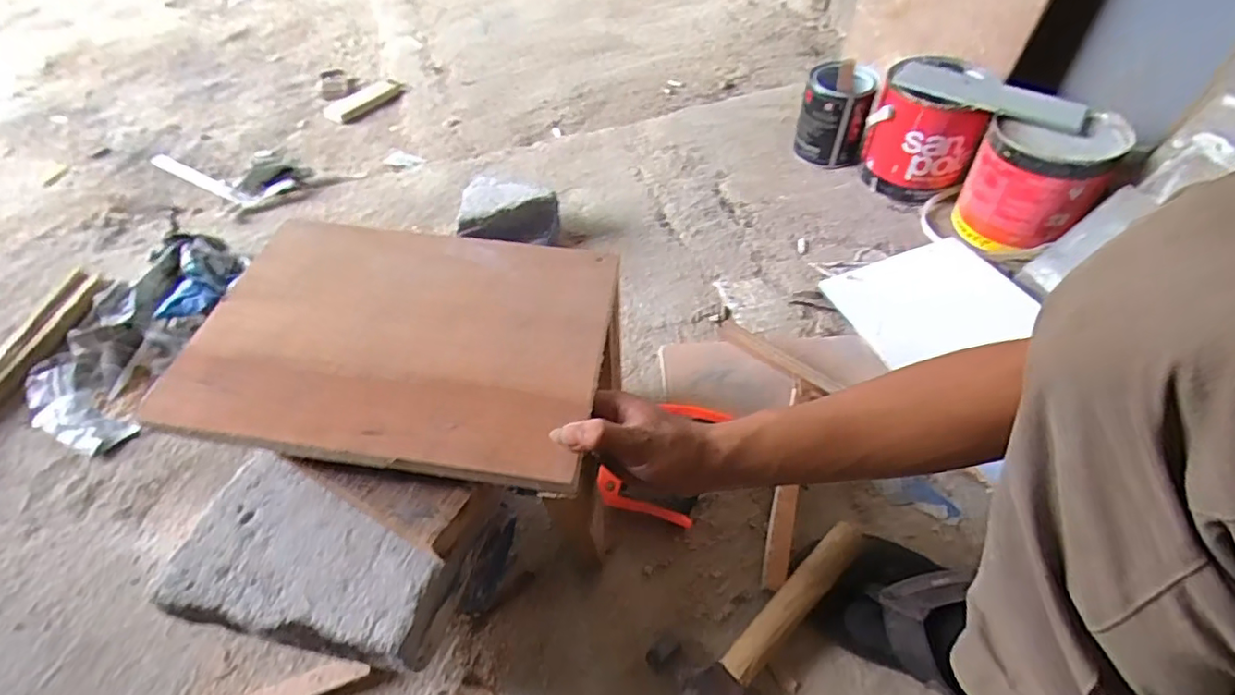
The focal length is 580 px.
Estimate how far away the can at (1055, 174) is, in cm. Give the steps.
Edges: (956, 232), (1133, 130)
Real size ~ 28.2 cm
Apparent size = sqrt((1133 - 956)**2 + (232 - 130)**2) = 204 px
Depth = focal length * real size / apparent size = 580 * 28.2 / 204 = 80.2 cm
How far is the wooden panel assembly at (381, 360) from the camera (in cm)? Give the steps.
Edges: (202, 323), (620, 384)
Real size ~ 33.8 cm
Apparent size = sqrt((620 - 202)**2 + (384 - 323)**2) = 422 px
Depth = focal length * real size / apparent size = 580 * 33.8 / 422 = 46.5 cm
